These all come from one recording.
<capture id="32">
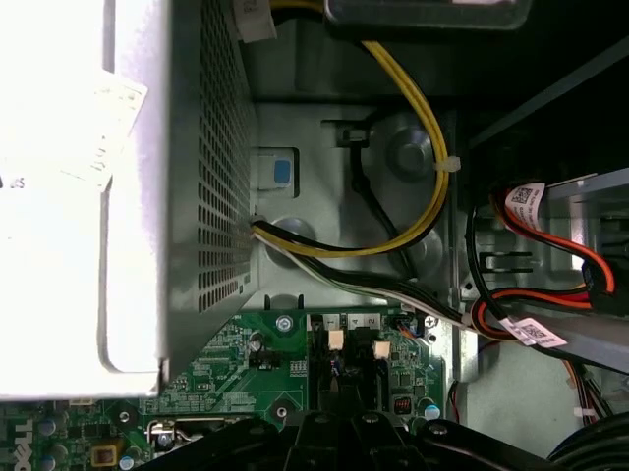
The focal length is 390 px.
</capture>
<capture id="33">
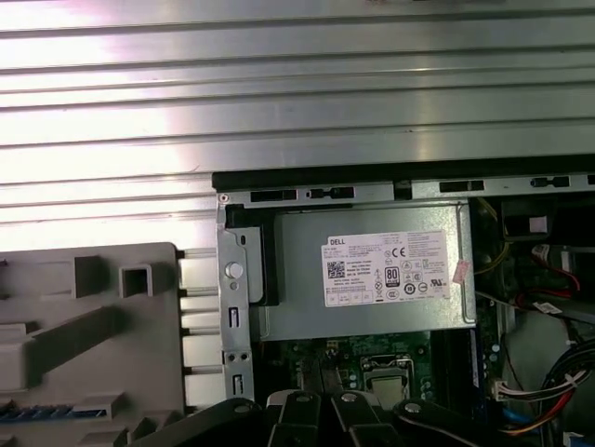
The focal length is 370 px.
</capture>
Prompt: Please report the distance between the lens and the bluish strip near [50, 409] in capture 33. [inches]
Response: 13.9 inches

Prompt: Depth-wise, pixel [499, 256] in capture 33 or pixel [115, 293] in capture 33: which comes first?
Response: Pixel [499, 256] in capture 33

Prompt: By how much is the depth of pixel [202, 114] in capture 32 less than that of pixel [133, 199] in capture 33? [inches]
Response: 12.1 inches

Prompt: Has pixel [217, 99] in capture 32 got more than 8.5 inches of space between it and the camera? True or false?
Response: False

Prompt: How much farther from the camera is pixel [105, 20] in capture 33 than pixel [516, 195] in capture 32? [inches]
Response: 9.4 inches

